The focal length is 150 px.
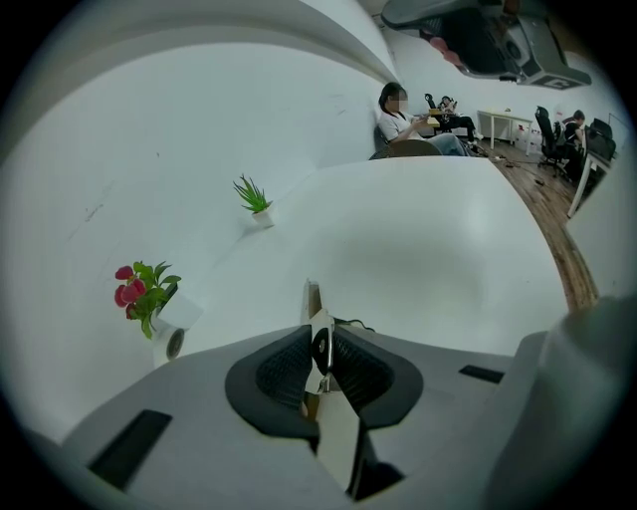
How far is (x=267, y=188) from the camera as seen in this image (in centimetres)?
43.2

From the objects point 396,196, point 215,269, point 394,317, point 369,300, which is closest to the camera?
point 394,317

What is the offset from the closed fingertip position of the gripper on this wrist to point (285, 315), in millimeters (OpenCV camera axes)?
(-50, 24, 74)

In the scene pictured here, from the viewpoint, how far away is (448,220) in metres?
0.188

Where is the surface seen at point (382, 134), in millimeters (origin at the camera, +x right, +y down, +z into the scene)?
(568, -1062, 1060)

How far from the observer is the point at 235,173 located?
344 mm

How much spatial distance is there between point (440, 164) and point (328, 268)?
0.420 meters

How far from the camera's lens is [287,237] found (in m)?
0.303

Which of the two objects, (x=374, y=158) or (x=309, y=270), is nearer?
(x=309, y=270)

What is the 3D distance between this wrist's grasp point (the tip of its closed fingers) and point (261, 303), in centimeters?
13.8

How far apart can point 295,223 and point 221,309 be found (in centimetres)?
22.7

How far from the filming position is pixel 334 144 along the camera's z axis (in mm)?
677

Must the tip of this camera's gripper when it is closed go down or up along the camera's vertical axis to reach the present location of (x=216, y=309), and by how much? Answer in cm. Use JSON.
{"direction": "down", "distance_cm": 4.5}

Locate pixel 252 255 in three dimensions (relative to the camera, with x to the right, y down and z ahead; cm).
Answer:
(-14.0, 0.1, 30.5)

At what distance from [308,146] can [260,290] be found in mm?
584

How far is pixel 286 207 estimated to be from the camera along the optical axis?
41.1cm

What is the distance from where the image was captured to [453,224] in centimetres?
18.0

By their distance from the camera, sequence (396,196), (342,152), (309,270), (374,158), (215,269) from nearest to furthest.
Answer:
(309,270) → (396,196) → (215,269) → (342,152) → (374,158)

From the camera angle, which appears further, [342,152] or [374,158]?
[374,158]

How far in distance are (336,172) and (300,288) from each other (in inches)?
17.23

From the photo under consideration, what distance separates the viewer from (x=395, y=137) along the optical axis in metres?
1.009

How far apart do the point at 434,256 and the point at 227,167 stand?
47.2 centimetres

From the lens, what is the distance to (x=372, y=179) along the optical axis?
1.154ft

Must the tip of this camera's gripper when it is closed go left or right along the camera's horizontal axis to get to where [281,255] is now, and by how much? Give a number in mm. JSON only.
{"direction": "left", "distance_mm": 75}

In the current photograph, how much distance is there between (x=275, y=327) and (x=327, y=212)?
9.45 inches

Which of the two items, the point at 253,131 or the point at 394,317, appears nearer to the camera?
the point at 394,317

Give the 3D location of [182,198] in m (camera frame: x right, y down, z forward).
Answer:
(-0.302, -0.126, 0.256)
